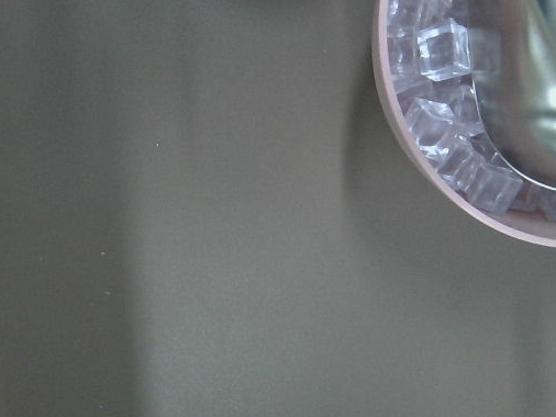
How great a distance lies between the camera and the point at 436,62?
10.03 inches

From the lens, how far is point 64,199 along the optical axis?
0.997 ft

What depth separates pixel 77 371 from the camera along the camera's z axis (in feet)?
1.045

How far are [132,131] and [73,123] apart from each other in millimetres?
35

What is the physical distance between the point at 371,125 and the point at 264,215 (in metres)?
0.087

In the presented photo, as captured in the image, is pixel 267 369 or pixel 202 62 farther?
pixel 267 369

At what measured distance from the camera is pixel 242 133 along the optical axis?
310 mm

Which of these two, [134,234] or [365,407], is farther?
[365,407]

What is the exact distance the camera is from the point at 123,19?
294mm

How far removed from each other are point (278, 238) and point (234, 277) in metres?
0.037

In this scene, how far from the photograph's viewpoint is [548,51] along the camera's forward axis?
0.232 m

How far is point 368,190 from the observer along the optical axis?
0.322m

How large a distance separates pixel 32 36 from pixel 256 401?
26.4 centimetres

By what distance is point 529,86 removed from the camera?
0.235m

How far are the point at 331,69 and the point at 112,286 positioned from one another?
7.50 inches

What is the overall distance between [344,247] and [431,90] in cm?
11.5

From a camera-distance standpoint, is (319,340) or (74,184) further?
(319,340)

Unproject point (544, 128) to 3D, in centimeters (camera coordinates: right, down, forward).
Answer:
(12.1, -3.6, 23.2)

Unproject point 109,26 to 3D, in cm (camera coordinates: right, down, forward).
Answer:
(-9.9, -10.6, 29.4)

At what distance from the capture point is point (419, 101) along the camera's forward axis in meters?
0.252

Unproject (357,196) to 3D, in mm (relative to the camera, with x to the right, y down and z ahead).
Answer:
(50, -7, 322)
